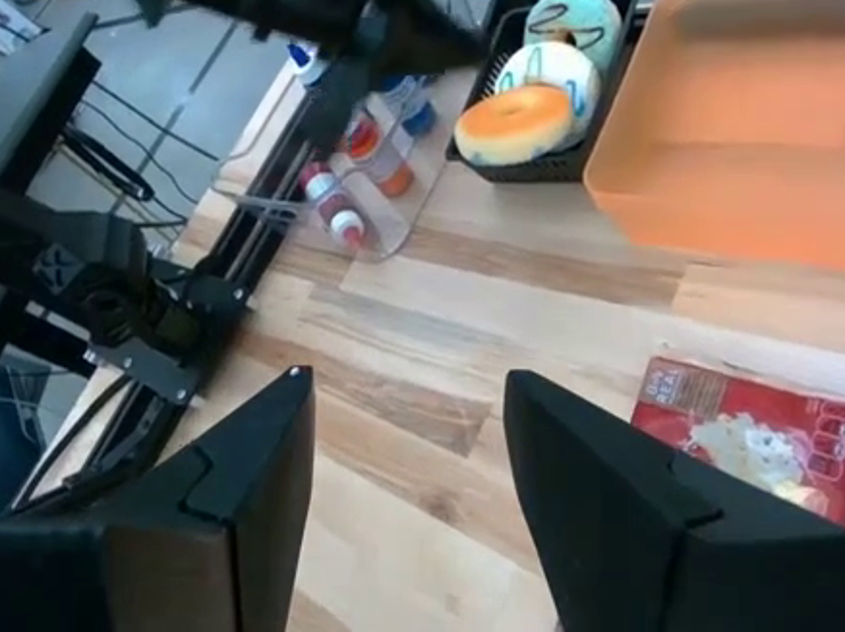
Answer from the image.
Prompt: is the robot hand on the right or left of the black basket at column 559, row 167 in this shot?
Response: left

Prompt: Looking at the red popcorn packet, would the black basket at column 559, row 167 have to come closer to the camera or go farther from it to end up there?
Response: closer

Prompt: hey, in this photo is the red popcorn packet on the left or right side of the black basket at column 559, row 167?
Response: right

Prompt: Which way does the red popcorn packet have to go in the picture to reach the black basket at column 559, row 167? Up or down?
Response: up

